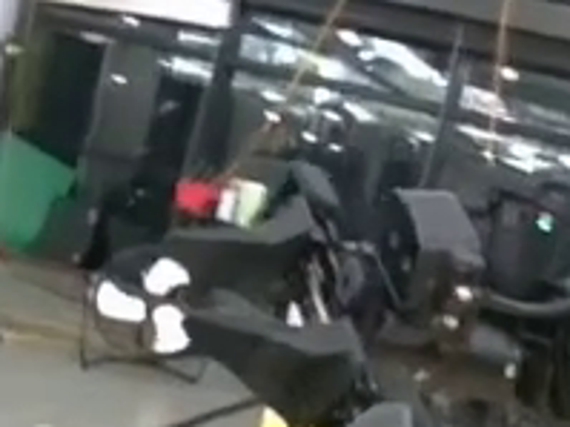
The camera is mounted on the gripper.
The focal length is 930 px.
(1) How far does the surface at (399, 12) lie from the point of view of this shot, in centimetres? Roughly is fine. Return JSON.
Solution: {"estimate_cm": 474}
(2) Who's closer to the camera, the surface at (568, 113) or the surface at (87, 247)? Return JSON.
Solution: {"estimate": "surface at (568, 113)"}
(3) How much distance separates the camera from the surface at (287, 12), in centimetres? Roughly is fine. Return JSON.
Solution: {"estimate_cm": 497}
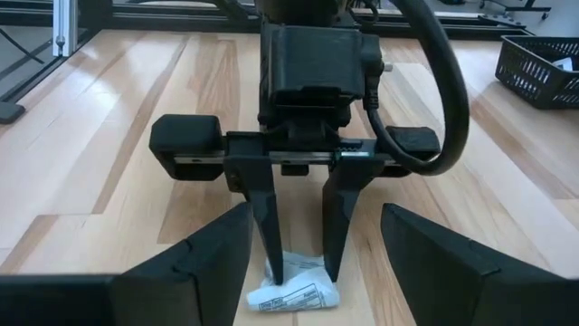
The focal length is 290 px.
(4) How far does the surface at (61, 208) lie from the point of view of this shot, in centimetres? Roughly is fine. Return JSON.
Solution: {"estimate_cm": 21}
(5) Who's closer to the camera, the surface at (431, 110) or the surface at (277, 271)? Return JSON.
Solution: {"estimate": "surface at (277, 271)"}
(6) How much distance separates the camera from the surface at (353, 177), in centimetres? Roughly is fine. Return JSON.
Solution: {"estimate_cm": 18}
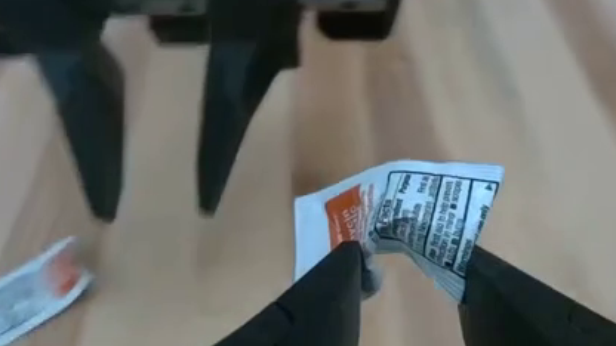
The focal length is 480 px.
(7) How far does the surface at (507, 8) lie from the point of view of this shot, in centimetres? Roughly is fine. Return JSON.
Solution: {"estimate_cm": 31}
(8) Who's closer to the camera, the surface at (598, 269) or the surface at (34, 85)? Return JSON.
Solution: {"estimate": "surface at (598, 269)"}
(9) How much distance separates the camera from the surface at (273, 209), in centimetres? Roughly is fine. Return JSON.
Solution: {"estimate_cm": 23}
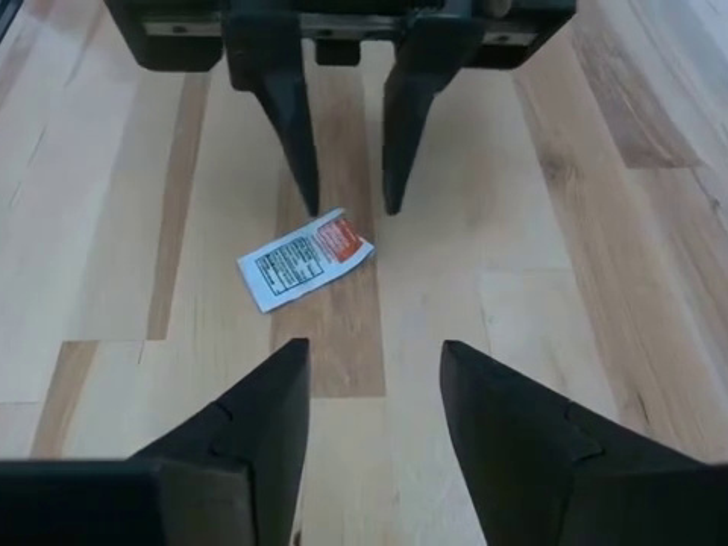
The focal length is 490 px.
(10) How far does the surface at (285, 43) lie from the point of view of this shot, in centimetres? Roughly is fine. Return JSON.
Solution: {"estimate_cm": 19}
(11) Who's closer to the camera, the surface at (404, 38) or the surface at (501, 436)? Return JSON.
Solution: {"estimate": "surface at (501, 436)"}
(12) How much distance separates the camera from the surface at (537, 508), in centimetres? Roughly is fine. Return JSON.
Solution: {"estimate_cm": 7}
